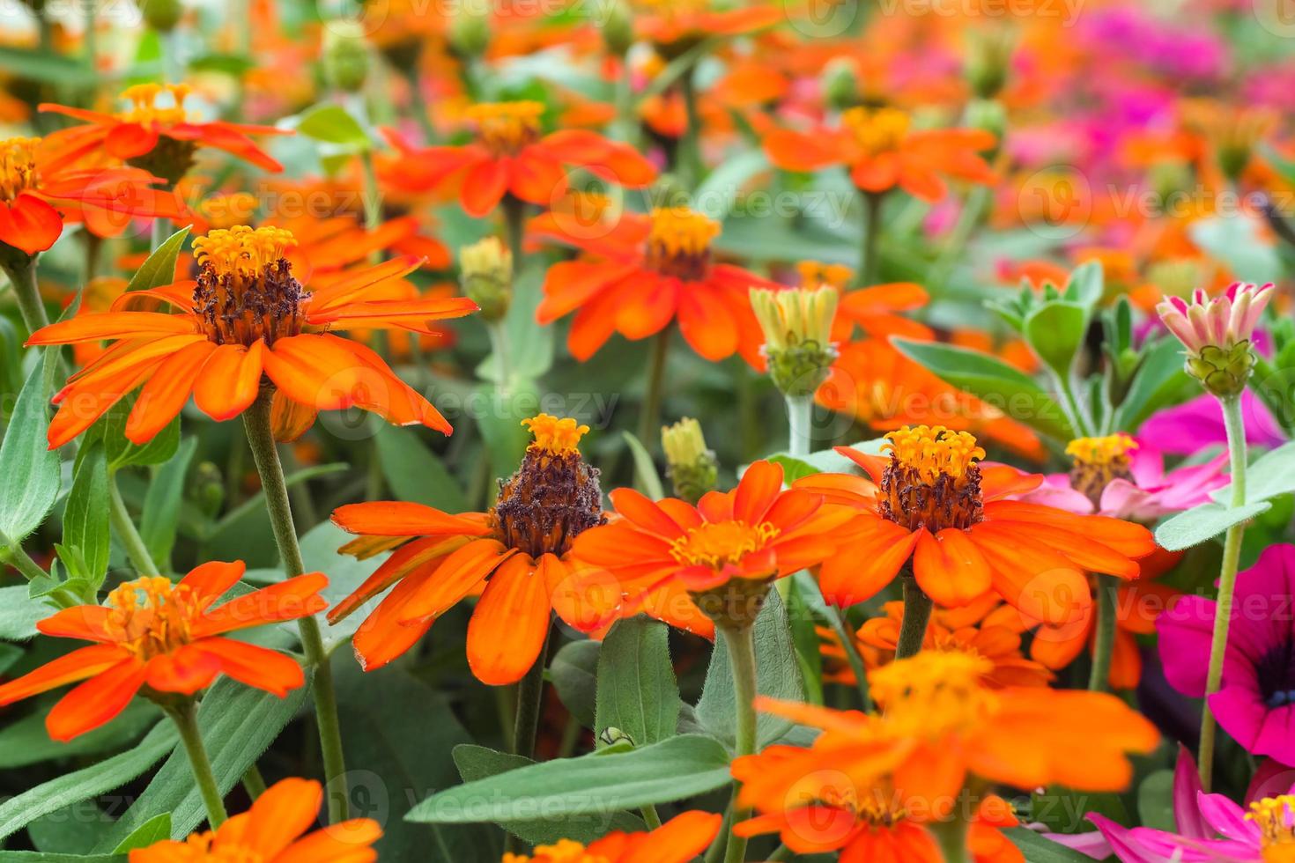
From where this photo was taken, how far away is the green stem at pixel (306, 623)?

~10.0 inches

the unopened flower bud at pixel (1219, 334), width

~0.5 inches

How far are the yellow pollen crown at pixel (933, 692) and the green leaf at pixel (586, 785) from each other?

~1.7 inches

